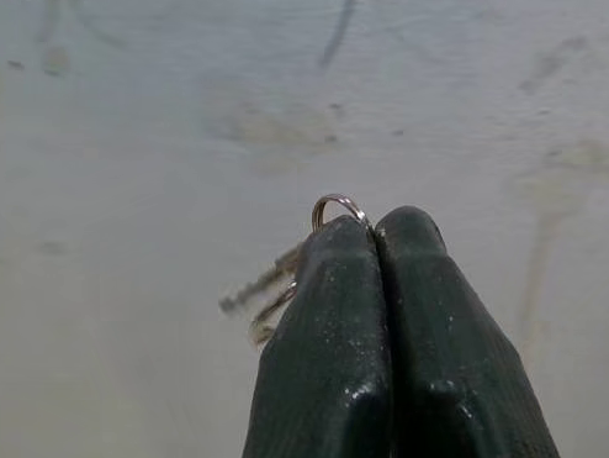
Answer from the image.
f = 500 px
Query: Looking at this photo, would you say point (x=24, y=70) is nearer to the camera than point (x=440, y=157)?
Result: no
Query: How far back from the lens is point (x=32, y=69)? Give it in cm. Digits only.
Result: 43.8
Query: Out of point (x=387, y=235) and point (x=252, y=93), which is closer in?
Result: point (x=387, y=235)
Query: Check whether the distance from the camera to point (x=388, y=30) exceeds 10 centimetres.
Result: yes
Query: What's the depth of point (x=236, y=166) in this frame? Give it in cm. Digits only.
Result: 42.9
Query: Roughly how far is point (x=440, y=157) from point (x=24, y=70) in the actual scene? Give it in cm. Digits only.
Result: 36.2
